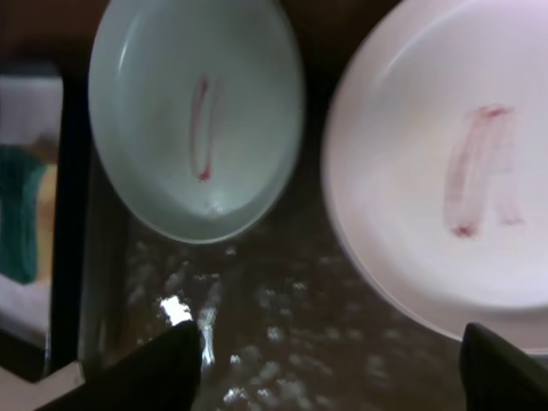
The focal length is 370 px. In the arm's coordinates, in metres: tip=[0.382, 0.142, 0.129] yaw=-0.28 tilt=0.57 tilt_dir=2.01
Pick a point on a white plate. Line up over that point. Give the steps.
White plate: pixel (515, 171)
Spot straight below the gripper: (417, 263)
Offset right in the picture ≈ 0.051 m
Offset up in the picture ≈ 0.051 m
Picture right, in the arm's axes = (cos(yaw), sin(yaw)) = (cos(-0.28), sin(-0.28)) = (0.961, -0.276)
Picture up, in the arm's axes = (-sin(yaw), cos(yaw)) = (0.276, 0.961)
Move = offset right * picture right + offset up * picture up = 0.051 * (0.961, -0.276) + 0.051 * (0.276, 0.961) = (0.063, 0.035) m
Goal = tip + move = (0.382, 0.142) + (0.063, 0.035) = (0.445, 0.177) m
Distance to move = sqrt(0.063^2 + 0.035^2) = 0.072 m
Lined up before the move (within 0.02 m)? 0.072 >= 0.02, so no
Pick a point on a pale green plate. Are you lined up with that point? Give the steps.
Pale green plate: pixel (195, 114)
Spot straight below the gripper: (417, 263)
Offset right in the picture ≈ -0.158 m
Offset up in the picture ≈ 0.097 m
Picture right, in the arm's axes = (cos(yaw), sin(yaw)) = (cos(-0.28), sin(-0.28)) = (0.961, -0.276)
Picture up, in the arm's axes = (-sin(yaw), cos(yaw)) = (0.276, 0.961)
Move = offset right * picture right + offset up * picture up = -0.158 * (0.961, -0.276) + 0.097 * (0.276, 0.961) = (-0.125, 0.137) m
Goal = tip + move = (0.382, 0.142) + (-0.125, 0.137) = (0.257, 0.279) m
Distance to move = sqrt((-0.125)^2 + 0.137^2) = 0.185 m
Lined up (within 0.02 m)? 0.185 >= 0.02, so no
